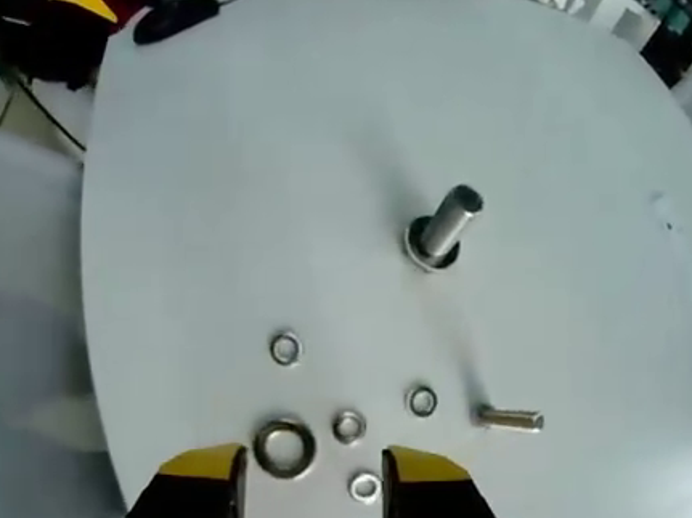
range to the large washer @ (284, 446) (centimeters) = 16.4
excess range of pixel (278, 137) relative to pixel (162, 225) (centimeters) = 3.4
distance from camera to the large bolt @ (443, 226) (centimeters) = 17.1
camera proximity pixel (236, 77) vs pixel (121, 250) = pixel (121, 250)
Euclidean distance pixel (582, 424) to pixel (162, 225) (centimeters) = 32.9
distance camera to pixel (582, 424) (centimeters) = 18.2
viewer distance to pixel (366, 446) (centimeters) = 16.8
